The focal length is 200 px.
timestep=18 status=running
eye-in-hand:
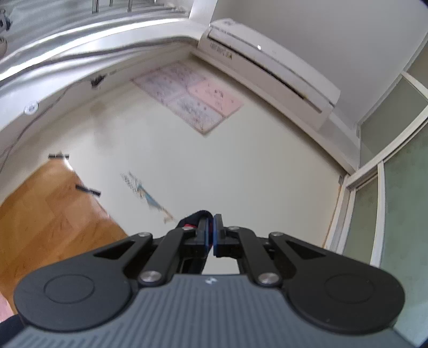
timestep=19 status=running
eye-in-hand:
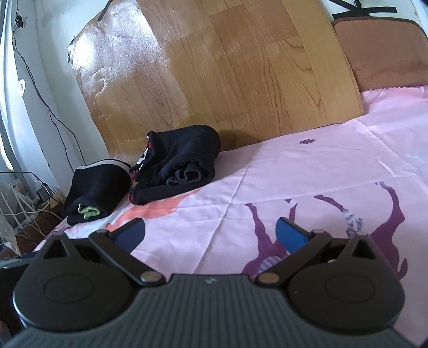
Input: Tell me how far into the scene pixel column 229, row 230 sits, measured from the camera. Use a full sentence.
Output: From the lens, pixel column 229, row 230 is about 8.2 inches away.
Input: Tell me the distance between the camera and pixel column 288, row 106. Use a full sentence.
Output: Pixel column 288, row 106 sits 14.6 inches from the camera.
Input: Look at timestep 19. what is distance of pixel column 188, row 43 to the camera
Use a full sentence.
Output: As far as I can tell, pixel column 188, row 43 is 14.5 inches from the camera.
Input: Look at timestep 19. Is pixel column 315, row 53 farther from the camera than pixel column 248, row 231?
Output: yep
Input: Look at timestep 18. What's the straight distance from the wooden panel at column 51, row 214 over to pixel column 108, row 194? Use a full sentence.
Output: The distance from the wooden panel at column 51, row 214 to pixel column 108, row 194 is 8.8 inches.
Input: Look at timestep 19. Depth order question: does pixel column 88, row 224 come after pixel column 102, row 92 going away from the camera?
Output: nope
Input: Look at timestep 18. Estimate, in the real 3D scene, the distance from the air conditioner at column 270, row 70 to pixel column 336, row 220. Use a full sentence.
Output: Going straight from the air conditioner at column 270, row 70 to pixel column 336, row 220 covers 29.5 inches.
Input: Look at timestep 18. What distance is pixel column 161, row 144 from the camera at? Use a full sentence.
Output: The camera is separated from pixel column 161, row 144 by 26.8 inches.
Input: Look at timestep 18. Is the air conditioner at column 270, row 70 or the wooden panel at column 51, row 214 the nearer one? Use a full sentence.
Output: Between the air conditioner at column 270, row 70 and the wooden panel at column 51, row 214, the one more in the foreground is the wooden panel.
